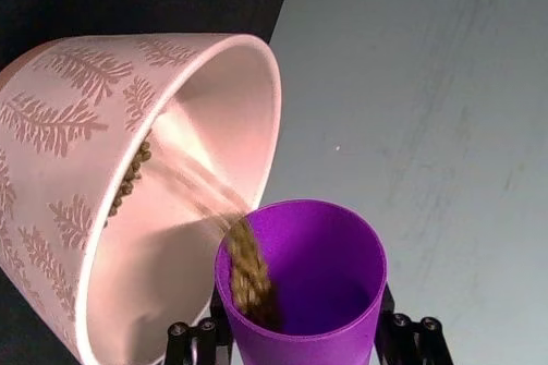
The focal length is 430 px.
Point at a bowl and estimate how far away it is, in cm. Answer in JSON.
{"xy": [44, 144], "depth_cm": 12.0}
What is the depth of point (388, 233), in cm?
61.8
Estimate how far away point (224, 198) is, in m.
0.23
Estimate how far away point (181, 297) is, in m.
0.20
